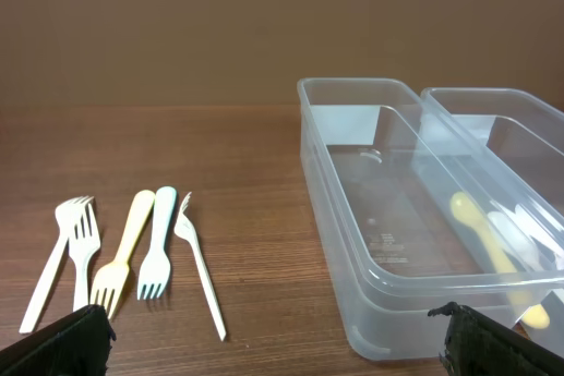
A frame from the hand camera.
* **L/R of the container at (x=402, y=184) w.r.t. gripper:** Right
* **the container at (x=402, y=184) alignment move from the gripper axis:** Right 15 cm, down 10 cm
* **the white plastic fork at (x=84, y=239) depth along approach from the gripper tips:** 21 cm
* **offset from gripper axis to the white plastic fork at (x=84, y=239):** Left 18 cm, down 11 cm
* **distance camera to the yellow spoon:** 33 cm
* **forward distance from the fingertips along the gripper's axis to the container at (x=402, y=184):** 32 cm
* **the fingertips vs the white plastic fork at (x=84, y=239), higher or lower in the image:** Lower
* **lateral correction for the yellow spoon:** Right
